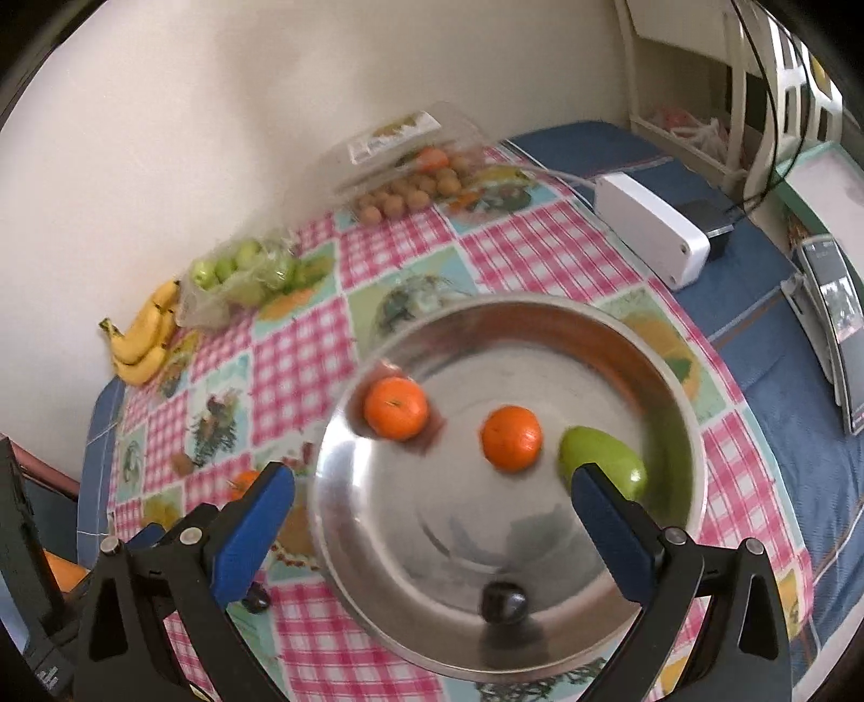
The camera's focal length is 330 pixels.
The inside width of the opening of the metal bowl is 0.215 m.
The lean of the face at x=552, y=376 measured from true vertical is 79°.
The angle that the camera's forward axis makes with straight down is 36°.
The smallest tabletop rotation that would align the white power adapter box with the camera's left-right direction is 69°.
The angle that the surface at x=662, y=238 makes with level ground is 83°.
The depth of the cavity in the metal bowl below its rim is 0.032 m.
